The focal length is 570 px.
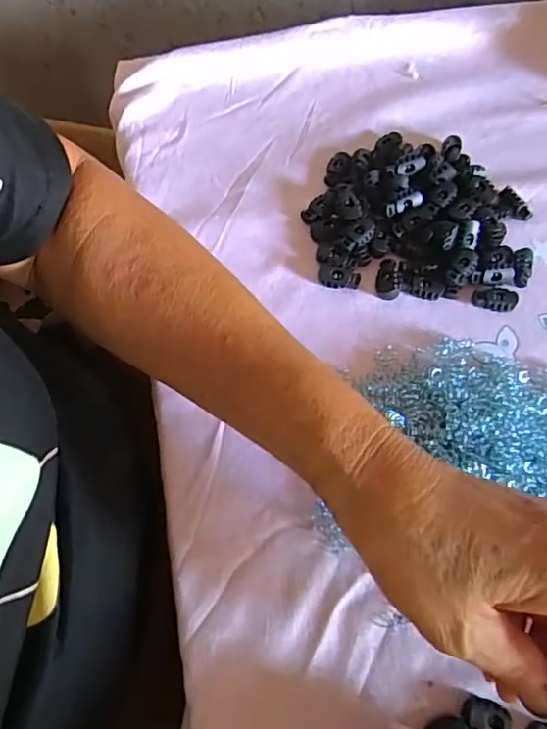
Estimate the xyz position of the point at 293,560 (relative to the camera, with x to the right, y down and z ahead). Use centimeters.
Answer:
(1.1, 10.7, 31.0)

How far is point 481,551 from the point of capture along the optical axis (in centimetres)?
20.8

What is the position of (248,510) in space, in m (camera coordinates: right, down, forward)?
(-0.014, 0.082, 0.321)

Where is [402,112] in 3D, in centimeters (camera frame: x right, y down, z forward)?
(10.2, -20.1, 45.2)

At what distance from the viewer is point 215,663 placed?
0.945 ft

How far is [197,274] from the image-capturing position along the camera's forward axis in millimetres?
272

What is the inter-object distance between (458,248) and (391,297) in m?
0.06

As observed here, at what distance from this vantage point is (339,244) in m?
0.38

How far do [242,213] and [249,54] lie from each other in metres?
0.15

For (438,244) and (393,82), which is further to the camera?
(393,82)

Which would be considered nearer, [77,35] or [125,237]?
[125,237]

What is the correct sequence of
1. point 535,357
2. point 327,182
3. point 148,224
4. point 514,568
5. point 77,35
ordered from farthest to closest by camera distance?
point 77,35 > point 327,182 > point 535,357 > point 148,224 > point 514,568

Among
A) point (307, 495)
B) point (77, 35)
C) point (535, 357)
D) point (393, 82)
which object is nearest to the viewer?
point (307, 495)

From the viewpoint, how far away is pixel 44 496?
24.9 cm

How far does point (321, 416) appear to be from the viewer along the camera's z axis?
0.23m

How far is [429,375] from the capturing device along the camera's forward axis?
1.125 feet

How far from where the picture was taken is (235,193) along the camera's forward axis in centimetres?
41.3

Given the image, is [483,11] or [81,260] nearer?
[81,260]

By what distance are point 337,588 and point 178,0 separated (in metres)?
0.77

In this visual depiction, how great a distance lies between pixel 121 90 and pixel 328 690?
43.7 centimetres

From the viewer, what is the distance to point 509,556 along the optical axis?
0.674 ft

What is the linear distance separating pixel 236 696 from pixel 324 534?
0.09 m

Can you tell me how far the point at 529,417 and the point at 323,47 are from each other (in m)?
0.33
